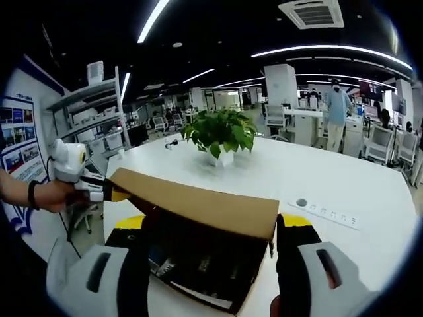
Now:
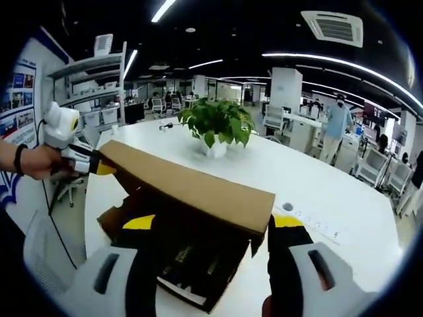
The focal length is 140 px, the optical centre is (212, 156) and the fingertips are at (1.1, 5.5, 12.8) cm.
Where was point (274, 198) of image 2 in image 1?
[278, 204]
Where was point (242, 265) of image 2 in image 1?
[264, 265]
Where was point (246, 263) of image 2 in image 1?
[269, 263]
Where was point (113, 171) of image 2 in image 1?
[127, 196]
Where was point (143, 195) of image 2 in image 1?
[159, 214]
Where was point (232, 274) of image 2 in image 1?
[254, 275]
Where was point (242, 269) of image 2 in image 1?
[266, 269]
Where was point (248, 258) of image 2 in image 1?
[268, 259]
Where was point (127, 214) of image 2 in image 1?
[146, 233]
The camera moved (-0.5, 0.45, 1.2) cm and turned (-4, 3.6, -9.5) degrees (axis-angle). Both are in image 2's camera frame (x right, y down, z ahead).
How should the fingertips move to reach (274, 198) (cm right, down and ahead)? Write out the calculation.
In image 1: (278, 204)
Lens distortion: too large to triangulate
Estimated depth ≈ 10.8 cm
Right of the camera ≈ 5.4 cm
Down from the camera ≈ 3.7 cm
From the fingertips = (right, down, depth) - fingertips = (5.4, 3.7, 10.8) - (1.1, 5.5, 12.8) = (4.3, -1.8, -2.0) cm
Between the fingers? no
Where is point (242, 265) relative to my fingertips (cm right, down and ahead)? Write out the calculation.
In image 1: (264, 265)
Lens distortion: too large to triangulate
Estimated depth ≈ 23.4 cm
Right of the camera ≈ 6.7 cm
Down from the camera ≈ 24.2 cm
From the fingertips = (right, down, depth) - fingertips = (6.7, 24.2, 23.4) - (1.1, 5.5, 12.8) = (5.6, 18.7, 10.6) cm
Between the fingers? no
